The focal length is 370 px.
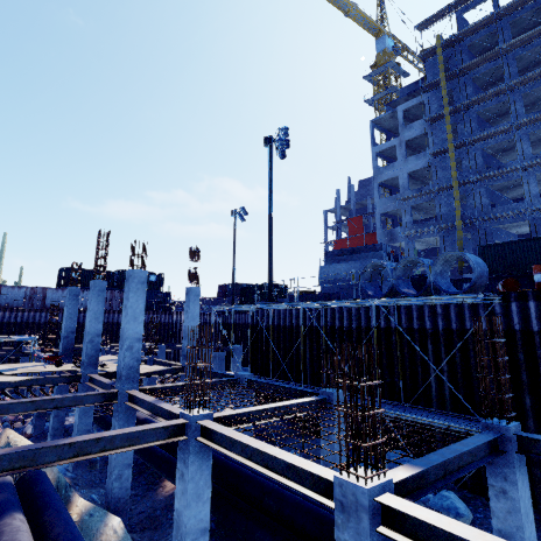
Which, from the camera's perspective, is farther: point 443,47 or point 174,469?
point 443,47

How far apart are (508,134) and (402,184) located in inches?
447

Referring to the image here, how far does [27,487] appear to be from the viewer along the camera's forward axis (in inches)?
438

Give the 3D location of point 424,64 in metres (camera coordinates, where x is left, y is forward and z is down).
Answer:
(-18.04, 41.45, -24.10)

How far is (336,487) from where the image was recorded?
5813mm

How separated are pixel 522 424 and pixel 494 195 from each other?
32.3 metres

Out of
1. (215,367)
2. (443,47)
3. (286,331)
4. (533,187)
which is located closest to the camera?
(286,331)

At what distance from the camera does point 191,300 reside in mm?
20524

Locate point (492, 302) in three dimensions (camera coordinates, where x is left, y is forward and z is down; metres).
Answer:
(-7.59, 13.08, 1.02)

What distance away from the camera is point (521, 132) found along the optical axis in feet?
110

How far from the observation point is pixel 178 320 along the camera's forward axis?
46.7 meters

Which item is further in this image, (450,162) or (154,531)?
(450,162)

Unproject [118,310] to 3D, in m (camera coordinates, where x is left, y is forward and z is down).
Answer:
(16.97, 42.03, 4.27)

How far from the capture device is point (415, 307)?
15.2m

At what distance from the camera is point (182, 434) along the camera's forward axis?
9355 millimetres

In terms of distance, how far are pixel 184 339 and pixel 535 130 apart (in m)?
35.0

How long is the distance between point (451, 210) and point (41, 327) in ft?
140

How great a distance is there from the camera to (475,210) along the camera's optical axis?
120ft

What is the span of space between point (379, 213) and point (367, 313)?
3060 centimetres

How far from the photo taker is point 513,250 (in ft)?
95.8

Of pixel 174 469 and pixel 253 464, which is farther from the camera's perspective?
pixel 174 469

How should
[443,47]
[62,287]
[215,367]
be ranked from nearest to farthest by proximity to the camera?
[215,367] → [443,47] → [62,287]

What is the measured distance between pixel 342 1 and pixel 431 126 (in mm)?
30059
